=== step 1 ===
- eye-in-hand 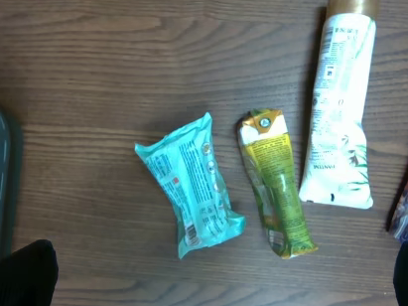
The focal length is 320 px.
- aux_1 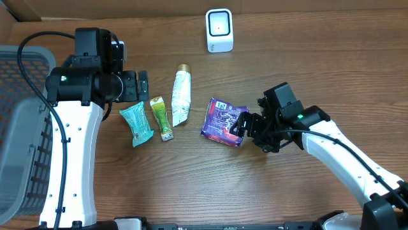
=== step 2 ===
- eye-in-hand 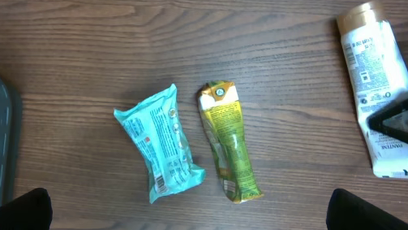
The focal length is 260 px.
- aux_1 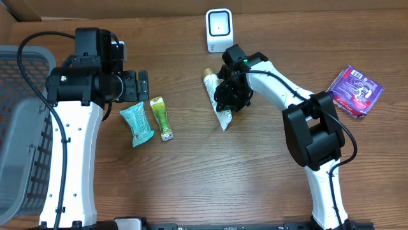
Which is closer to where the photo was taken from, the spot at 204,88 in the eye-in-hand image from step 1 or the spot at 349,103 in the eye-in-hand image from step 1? the spot at 349,103 in the eye-in-hand image from step 1
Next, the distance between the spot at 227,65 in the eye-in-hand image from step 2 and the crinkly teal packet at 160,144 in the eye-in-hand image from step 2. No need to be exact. 13 cm
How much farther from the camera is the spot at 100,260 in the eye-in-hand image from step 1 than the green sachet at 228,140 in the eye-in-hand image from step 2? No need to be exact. 7 cm
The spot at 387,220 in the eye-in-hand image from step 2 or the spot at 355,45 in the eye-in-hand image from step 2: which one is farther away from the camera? the spot at 355,45 in the eye-in-hand image from step 2
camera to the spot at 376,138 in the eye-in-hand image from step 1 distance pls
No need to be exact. 33 cm
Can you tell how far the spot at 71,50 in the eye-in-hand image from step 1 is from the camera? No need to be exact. 36 cm
